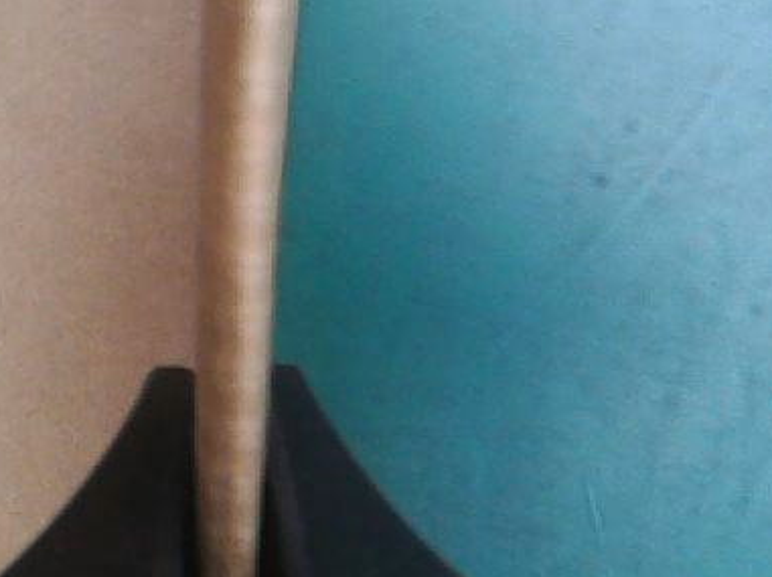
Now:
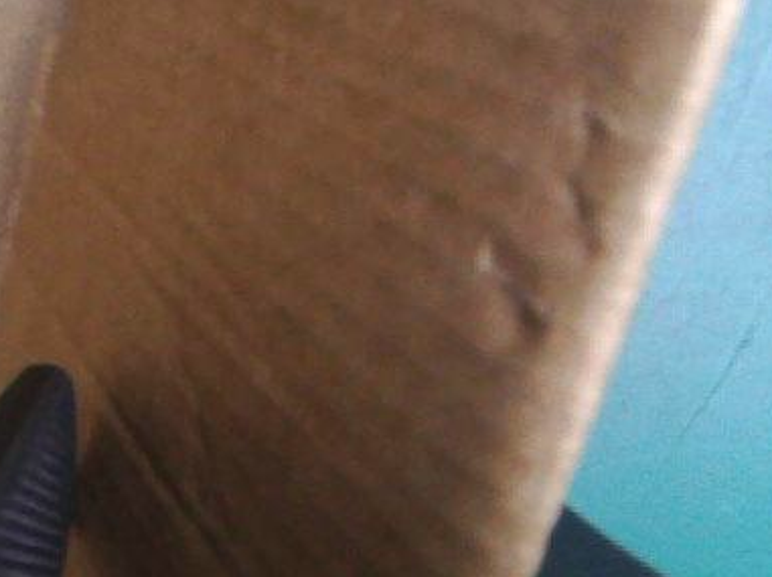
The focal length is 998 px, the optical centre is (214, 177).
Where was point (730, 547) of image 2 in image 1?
out of view
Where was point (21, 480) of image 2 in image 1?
on the gripper
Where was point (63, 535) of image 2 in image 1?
on the gripper
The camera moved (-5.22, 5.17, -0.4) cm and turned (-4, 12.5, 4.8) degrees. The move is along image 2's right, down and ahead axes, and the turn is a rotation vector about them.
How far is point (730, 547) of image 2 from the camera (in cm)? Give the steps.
Same point in image 1: out of view, so can't triangulate
Depth ≈ 20.8 cm
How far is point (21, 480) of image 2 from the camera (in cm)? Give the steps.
Same point in image 1: it moves with the camera, so can't triangulate
Depth ≈ 9.1 cm
